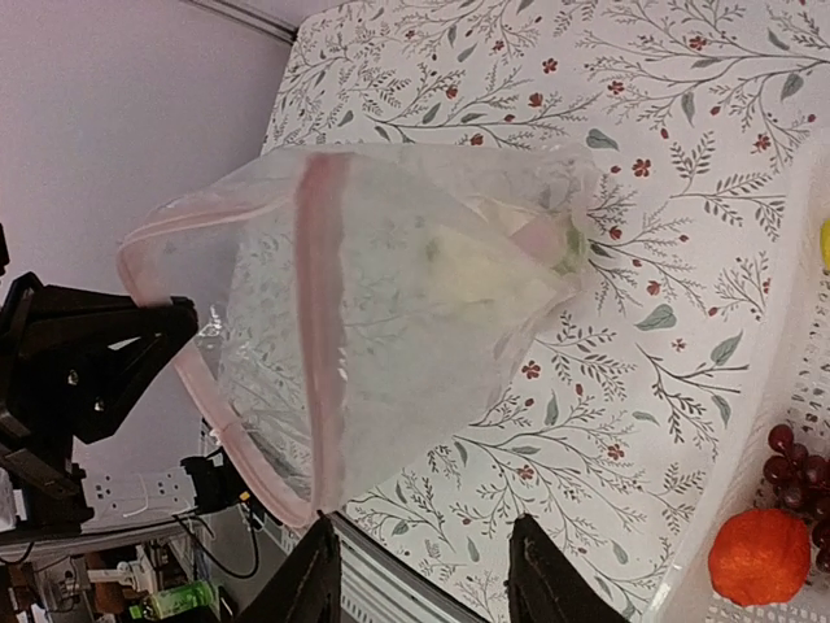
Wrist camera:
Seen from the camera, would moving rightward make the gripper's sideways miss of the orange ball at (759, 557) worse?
no
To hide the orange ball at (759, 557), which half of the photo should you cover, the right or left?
right
